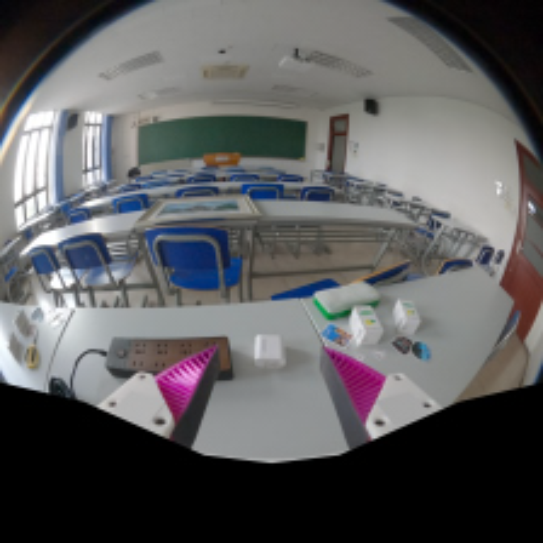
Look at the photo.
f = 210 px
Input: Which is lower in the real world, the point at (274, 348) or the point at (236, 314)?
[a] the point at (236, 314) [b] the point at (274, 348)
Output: [a] the point at (236, 314)
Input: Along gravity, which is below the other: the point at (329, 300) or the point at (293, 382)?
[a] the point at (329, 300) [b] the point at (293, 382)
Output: [b] the point at (293, 382)
